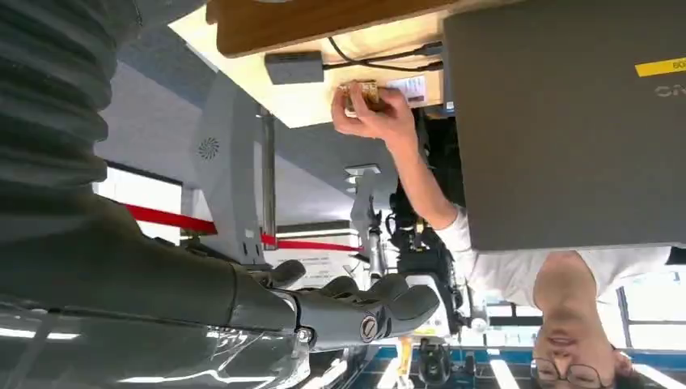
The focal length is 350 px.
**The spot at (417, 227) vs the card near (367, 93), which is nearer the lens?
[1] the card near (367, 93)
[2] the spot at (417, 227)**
1

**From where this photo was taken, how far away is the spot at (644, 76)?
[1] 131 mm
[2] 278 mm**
2

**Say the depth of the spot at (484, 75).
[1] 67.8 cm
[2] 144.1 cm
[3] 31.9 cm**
3

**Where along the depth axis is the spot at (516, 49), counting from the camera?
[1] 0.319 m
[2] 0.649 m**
1

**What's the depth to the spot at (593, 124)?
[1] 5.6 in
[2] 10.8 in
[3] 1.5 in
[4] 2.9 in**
2

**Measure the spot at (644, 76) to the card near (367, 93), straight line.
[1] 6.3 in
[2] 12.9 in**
2

